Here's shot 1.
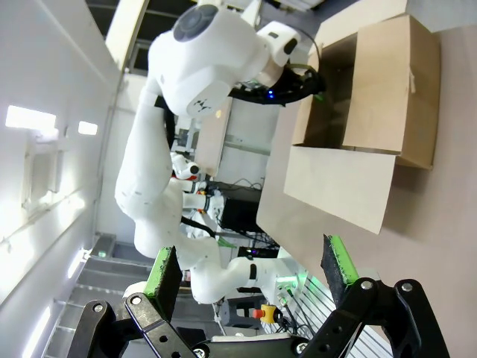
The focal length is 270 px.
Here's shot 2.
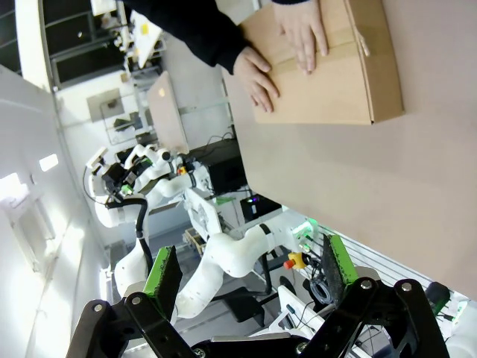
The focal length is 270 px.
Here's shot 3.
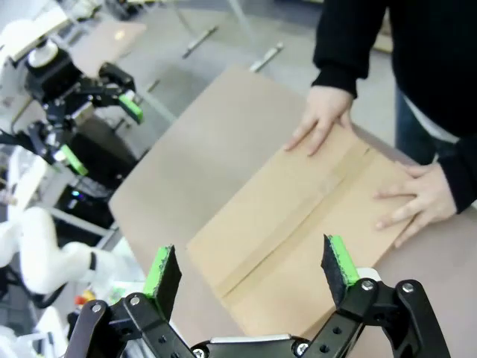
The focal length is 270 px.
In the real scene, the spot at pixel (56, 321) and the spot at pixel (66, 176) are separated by 2.3 m, point to point.
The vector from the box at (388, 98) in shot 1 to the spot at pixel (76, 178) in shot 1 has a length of 4.5 m.
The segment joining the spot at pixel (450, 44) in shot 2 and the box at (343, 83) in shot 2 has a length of 0.2 m.
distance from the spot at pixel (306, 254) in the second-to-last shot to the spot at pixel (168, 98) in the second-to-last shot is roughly 1.4 m
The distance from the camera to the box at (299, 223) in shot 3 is 0.4 m.
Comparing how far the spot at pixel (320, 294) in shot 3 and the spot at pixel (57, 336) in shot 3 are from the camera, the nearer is the spot at pixel (320, 294) in shot 3.
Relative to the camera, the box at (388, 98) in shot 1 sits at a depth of 0.4 m.
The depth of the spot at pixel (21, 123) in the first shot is 1.9 m.
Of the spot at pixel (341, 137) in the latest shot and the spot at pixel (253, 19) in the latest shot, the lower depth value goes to the spot at pixel (341, 137) in the latest shot.
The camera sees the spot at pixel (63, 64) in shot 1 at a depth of 2.4 m.
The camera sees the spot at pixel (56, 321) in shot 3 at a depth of 0.8 m.
